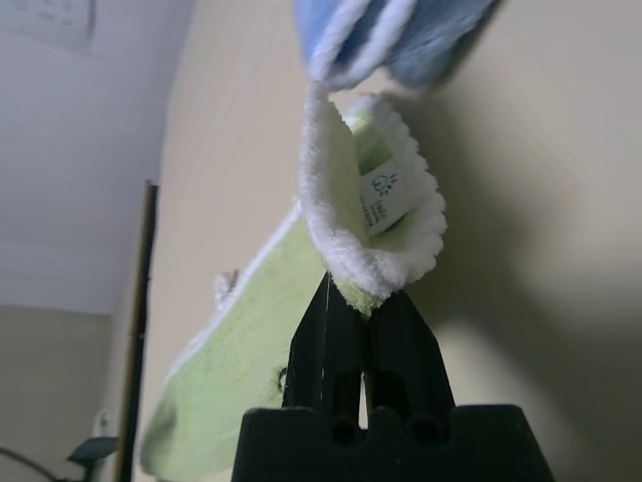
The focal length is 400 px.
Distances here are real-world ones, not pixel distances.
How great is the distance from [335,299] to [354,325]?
0.033 feet

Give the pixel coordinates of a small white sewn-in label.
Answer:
(384, 200)

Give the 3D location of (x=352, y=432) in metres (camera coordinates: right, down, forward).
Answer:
(0.006, 0.032, 0.066)

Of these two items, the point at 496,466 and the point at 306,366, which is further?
the point at 306,366

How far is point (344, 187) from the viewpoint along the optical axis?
123 mm

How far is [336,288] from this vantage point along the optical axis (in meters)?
0.103

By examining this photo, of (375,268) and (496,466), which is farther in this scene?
(375,268)

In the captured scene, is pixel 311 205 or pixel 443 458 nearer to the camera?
pixel 443 458

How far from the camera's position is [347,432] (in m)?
0.067

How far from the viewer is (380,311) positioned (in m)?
0.095

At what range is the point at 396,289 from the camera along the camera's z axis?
0.100 m

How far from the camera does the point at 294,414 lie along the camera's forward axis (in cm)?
6.6

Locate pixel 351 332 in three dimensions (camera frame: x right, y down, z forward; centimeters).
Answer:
(0.8, 2.0, 8.9)

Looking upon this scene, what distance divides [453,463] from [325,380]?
27 mm

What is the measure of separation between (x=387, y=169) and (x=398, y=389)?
0.272 ft

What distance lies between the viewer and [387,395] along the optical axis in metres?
0.082

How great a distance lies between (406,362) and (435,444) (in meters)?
0.020

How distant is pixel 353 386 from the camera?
80mm
